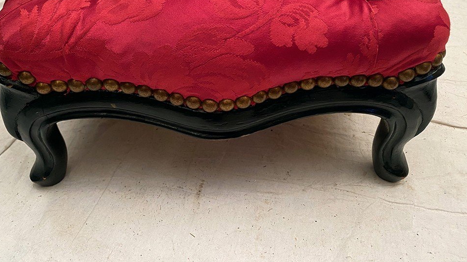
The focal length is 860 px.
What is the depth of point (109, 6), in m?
0.707
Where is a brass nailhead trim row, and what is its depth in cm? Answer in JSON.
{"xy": [223, 103], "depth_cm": 71.4}
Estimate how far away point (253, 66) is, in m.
0.691
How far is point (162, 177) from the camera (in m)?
0.814
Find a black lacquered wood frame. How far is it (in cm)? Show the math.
Position in the image: (227, 124)
Edge pixels: (5, 121), (433, 111)
Size in the image = √((433 - 5)² + (121 - 111)²) = 428 px
Real size ≈ 36.9 cm
Depth = focal length · real size / size in the image = 860 · 36.9 / 428 = 74.1 cm
